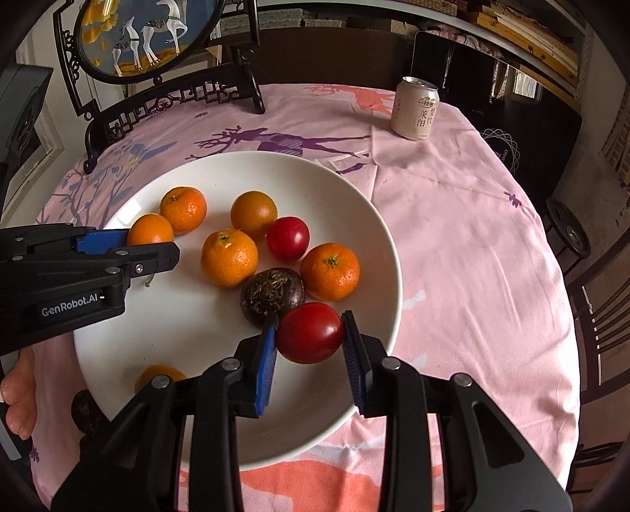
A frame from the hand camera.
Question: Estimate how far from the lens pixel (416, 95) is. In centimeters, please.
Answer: 25.1 cm

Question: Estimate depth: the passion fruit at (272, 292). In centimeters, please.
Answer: 13.8 cm

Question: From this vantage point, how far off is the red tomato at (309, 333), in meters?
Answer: 0.103 m

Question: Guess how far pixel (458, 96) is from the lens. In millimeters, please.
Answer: 1801 mm

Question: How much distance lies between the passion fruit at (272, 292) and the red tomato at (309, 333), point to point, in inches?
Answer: 1.7 in

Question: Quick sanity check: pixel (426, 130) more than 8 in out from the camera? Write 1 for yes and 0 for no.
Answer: 1

